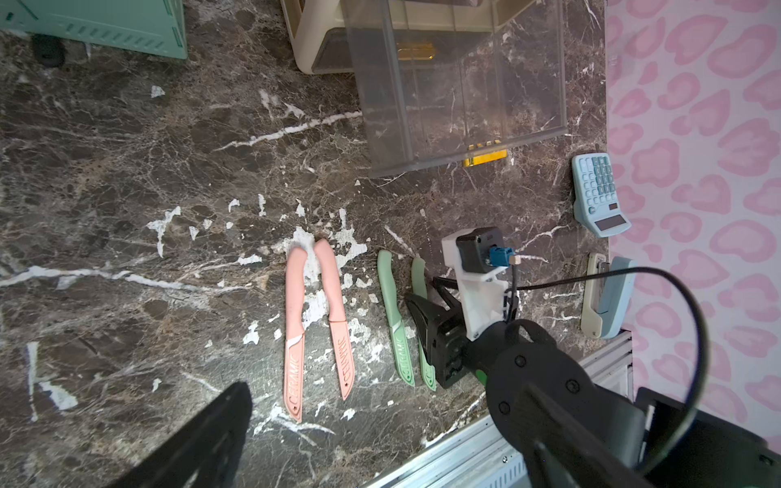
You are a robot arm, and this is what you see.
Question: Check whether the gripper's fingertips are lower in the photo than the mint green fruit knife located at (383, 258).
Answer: Yes.

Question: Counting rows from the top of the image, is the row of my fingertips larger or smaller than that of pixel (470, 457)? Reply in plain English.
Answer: The row number is smaller for the fingertips.

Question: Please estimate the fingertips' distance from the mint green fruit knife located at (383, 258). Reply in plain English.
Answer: The mint green fruit knife located at (383, 258) sits 229 mm from the gripper's fingertips.

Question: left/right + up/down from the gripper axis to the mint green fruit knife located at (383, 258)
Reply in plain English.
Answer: The sideways and vertical offset from the gripper's axis to the mint green fruit knife located at (383, 258) is 3 mm to the right and 72 mm down.

